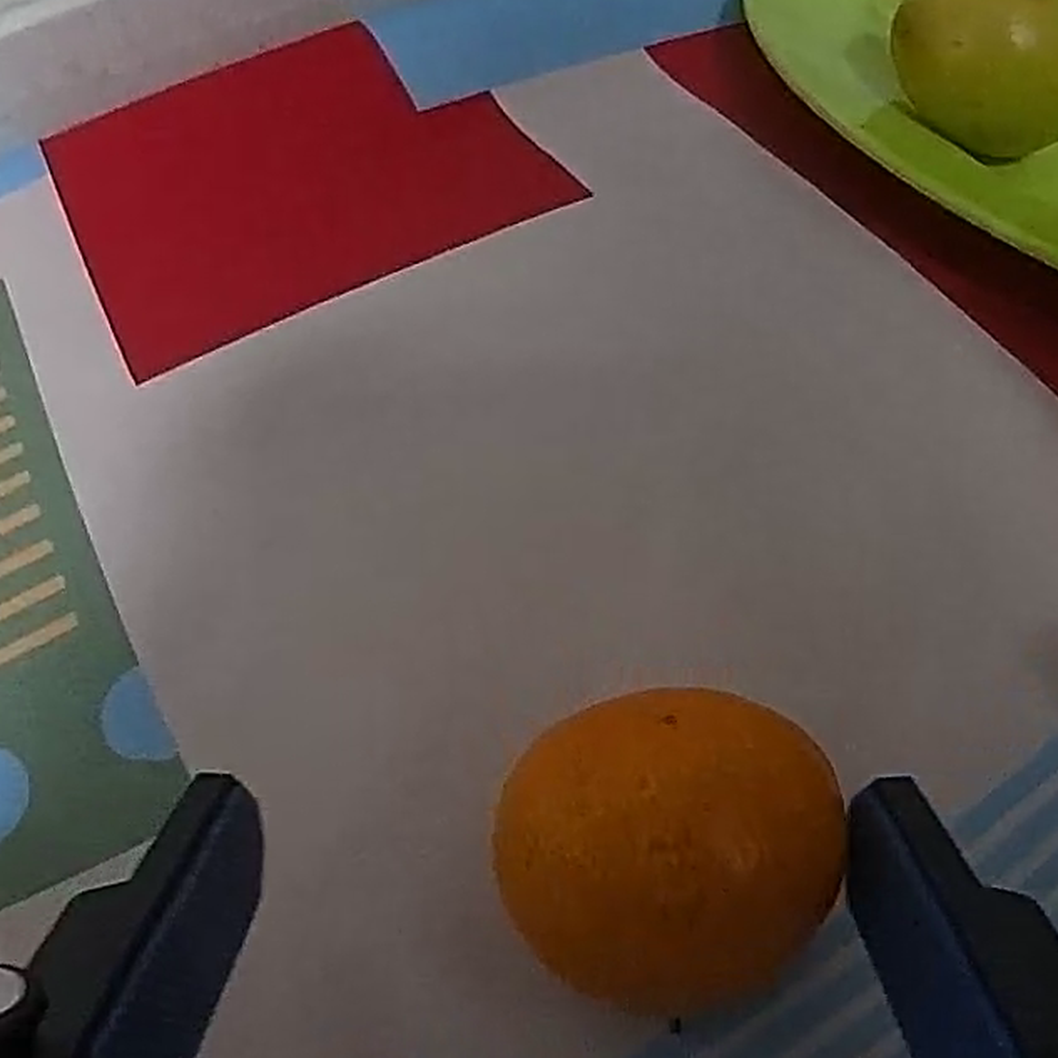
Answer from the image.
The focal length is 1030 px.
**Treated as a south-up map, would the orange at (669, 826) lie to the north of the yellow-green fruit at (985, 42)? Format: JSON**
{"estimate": "yes"}

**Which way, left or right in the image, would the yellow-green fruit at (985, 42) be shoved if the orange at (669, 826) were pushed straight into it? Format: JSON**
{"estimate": "right"}

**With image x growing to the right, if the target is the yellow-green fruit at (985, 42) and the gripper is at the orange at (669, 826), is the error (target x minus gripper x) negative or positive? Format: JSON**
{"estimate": "positive"}

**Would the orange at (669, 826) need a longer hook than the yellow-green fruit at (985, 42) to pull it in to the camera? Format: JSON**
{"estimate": "no"}

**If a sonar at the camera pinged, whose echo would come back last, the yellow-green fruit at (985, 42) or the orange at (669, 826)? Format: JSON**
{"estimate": "the yellow-green fruit"}

